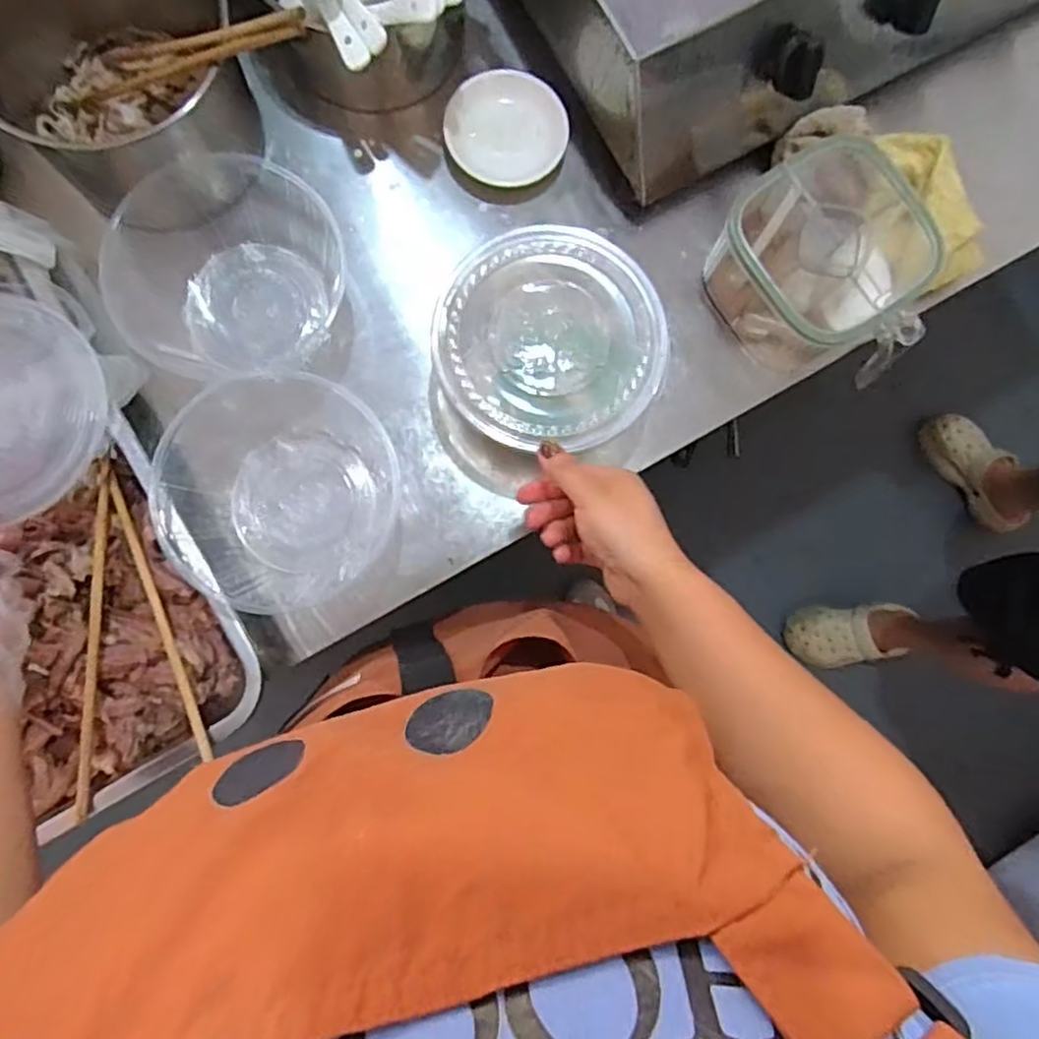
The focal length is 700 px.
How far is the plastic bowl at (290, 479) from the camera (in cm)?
50.5
